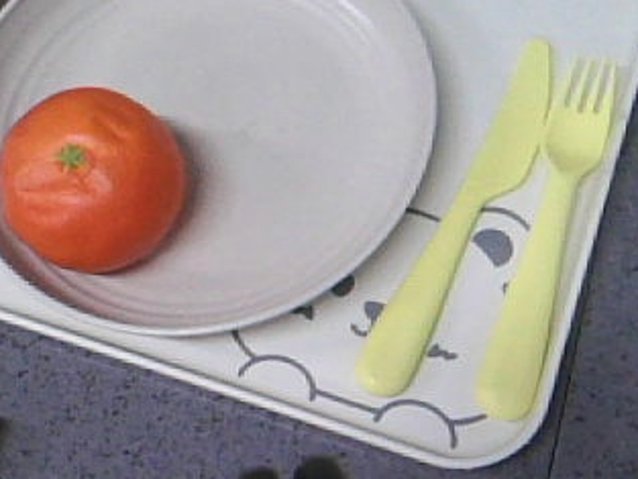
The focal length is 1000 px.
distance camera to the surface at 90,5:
466 millimeters.
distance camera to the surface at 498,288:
398 millimeters.
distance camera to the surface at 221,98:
445 millimeters.
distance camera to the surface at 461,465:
359 millimeters.
